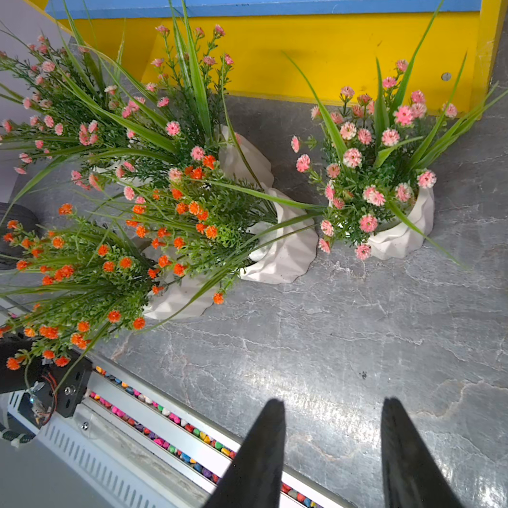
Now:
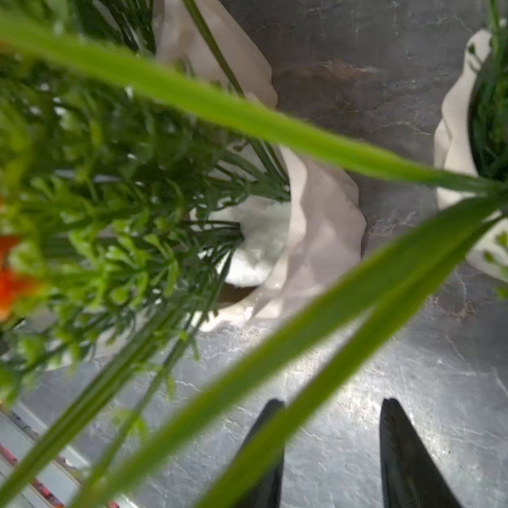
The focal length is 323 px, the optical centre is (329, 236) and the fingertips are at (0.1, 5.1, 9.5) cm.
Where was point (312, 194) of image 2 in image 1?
[286, 219]
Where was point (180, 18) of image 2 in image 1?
[233, 153]
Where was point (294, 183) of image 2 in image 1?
[279, 215]
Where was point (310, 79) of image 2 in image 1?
[289, 168]
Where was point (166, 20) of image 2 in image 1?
[228, 155]
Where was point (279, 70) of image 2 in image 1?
[274, 165]
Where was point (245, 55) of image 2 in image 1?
[258, 162]
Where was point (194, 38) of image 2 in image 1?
[237, 159]
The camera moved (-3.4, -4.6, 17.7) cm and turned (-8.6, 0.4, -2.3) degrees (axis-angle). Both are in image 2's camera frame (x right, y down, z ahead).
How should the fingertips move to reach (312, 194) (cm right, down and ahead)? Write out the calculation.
Same point in image 1: (286, 219)
Lens distortion: small, but non-square pixels can throw off triangulation
Depth by eye: about 12.0 cm
Right of the camera: about -0.6 cm
Down from the camera: about -1.4 cm
From the fingertips = (right, down, depth) - fingertips = (-0.6, -1.4, 12.0) - (0.1, 5.1, 9.5) = (-0.7, -6.5, 2.5) cm
Between the fingers? no
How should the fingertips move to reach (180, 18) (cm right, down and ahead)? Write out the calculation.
Same point in image 1: (233, 153)
Lens distortion: small
Without the rotation = (233, 153) rotated by (8.6, -0.4, 2.3) degrees = (230, 94)
Shift in y = 94 - 18 = 76 px
Pixels from centre = 94 - 236 = -142 px
Depth = (focal length * move down - pixels from centre * move ahead) / shift = (323 * (-4.6) - (-142) * 17.7) / 76 = (-1485.8 - (-2513.4)) / 76 = 1027.6 / 76 = 13.5 cm
Right of the camera: about -6.2 cm
Down from the camera: about -8.6 cm
From the fingertips = (right, down, depth) - fingertips = (-6.2, -8.6, 13.5) - (0.1, 5.1, 9.5) = (-6.3, -13.7, 4.0) cm
Between the fingers? no
